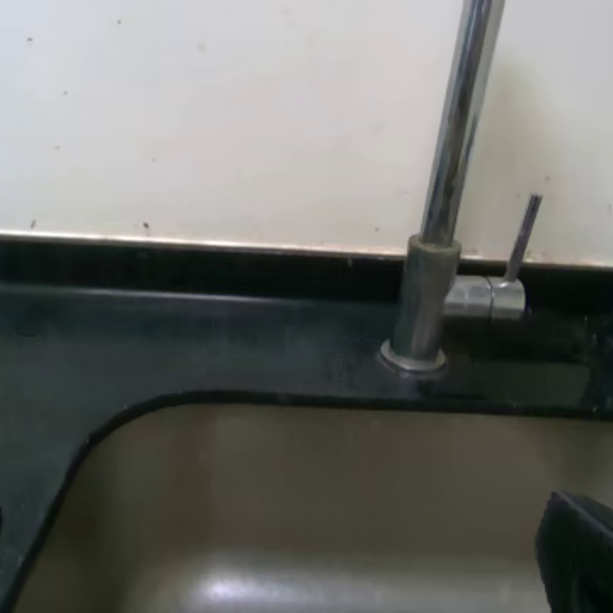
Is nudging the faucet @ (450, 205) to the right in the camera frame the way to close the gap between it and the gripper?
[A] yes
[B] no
[B]
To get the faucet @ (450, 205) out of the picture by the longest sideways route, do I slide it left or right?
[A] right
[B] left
[B]
